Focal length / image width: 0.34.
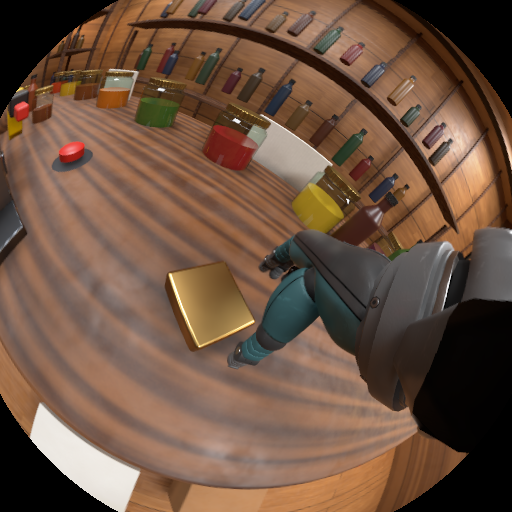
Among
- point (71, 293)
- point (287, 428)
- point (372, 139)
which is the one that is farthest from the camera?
point (372, 139)

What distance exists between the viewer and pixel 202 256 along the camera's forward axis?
0.255 metres

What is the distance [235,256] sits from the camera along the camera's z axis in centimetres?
29.0

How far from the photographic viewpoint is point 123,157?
27.2 centimetres

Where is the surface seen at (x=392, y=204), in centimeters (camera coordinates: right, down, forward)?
(36.2, -13.6, 35.2)

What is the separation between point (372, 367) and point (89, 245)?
0.291 m

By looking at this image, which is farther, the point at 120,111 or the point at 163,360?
the point at 120,111

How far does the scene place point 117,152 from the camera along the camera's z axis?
0.269m

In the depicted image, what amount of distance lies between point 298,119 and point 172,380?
1.366 meters

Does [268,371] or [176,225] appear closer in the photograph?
[268,371]

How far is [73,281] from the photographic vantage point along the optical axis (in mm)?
127

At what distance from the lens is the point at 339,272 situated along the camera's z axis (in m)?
0.067

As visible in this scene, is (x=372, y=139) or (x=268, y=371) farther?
(x=372, y=139)

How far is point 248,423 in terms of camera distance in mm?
145

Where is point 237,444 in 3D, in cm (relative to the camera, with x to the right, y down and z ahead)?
(-2.2, 22.4, 12.0)

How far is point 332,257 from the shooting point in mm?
76

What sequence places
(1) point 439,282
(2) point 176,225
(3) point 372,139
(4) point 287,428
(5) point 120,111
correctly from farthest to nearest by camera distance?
(3) point 372,139
(5) point 120,111
(2) point 176,225
(4) point 287,428
(1) point 439,282

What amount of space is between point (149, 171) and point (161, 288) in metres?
0.262

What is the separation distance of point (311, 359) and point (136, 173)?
18.78 inches

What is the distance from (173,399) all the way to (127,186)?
33.7 cm

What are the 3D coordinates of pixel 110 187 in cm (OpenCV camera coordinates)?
(-26.1, -12.3, 22.1)

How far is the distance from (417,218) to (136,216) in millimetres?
2776

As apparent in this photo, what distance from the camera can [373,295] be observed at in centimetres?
4.7
